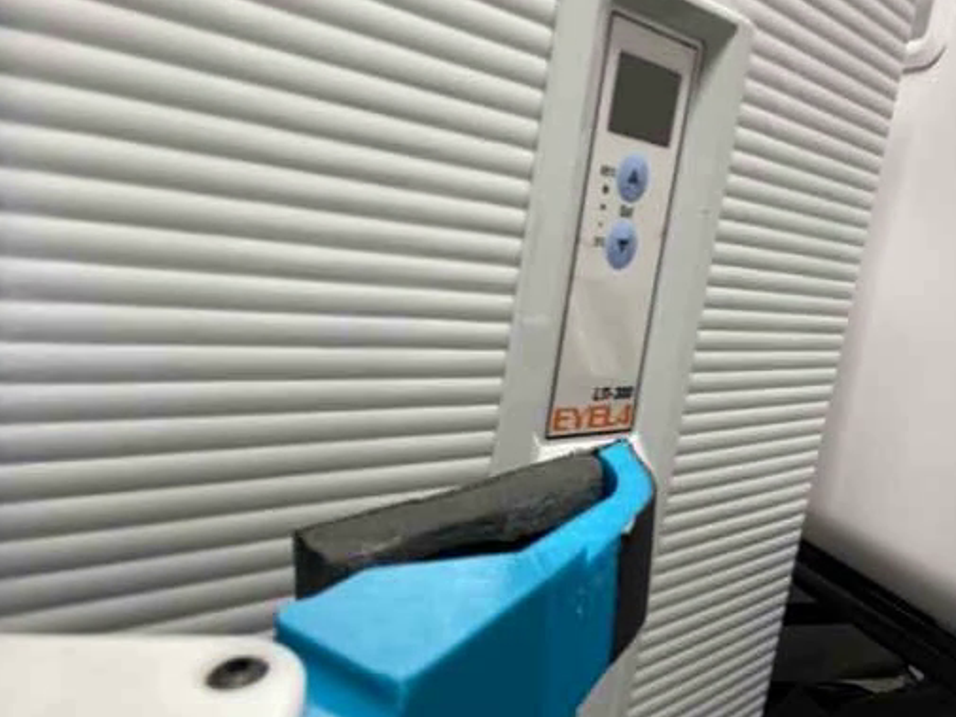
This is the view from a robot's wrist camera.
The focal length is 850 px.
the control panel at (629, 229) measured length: 115 mm
